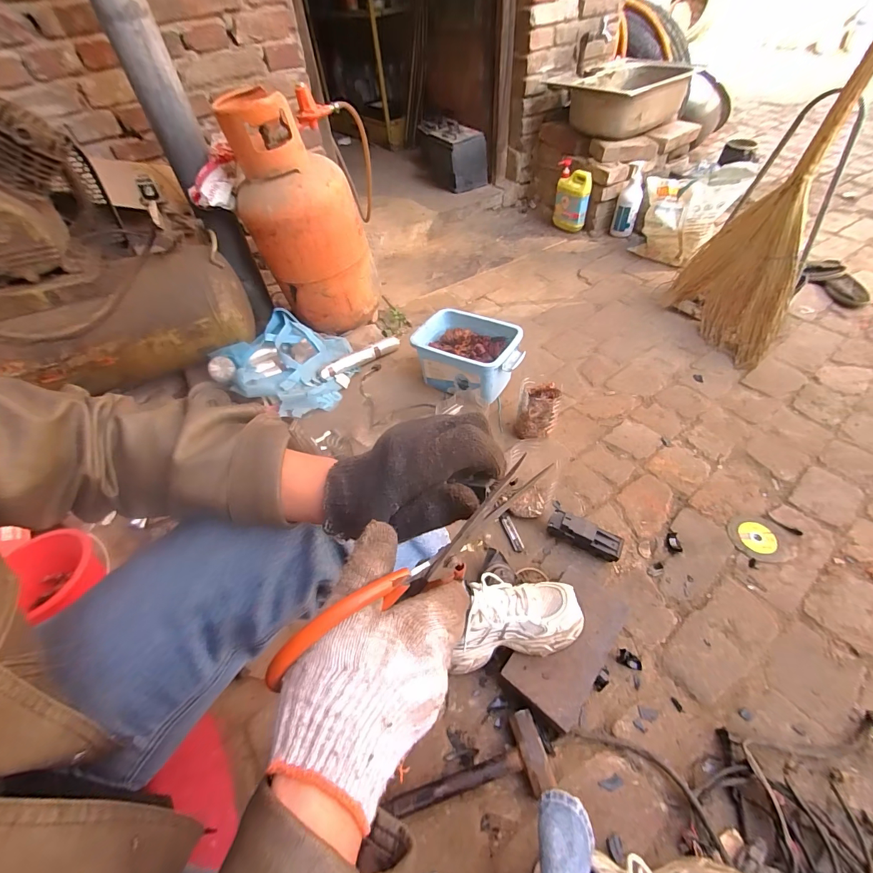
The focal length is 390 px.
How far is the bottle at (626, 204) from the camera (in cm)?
155.6
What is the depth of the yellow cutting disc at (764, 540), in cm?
75.8
